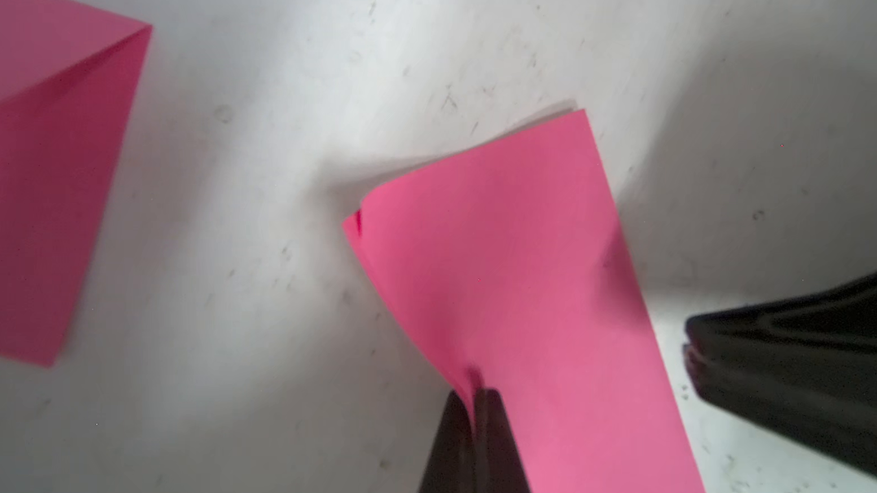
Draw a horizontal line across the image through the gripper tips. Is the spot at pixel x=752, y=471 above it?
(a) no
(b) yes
(a) no
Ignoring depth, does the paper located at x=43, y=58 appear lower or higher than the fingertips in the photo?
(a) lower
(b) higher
(b) higher
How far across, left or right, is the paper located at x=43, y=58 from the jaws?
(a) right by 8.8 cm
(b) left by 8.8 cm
(b) left by 8.8 cm
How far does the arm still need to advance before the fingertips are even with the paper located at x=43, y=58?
1.7 cm.
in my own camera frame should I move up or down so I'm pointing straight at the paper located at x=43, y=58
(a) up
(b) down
(a) up
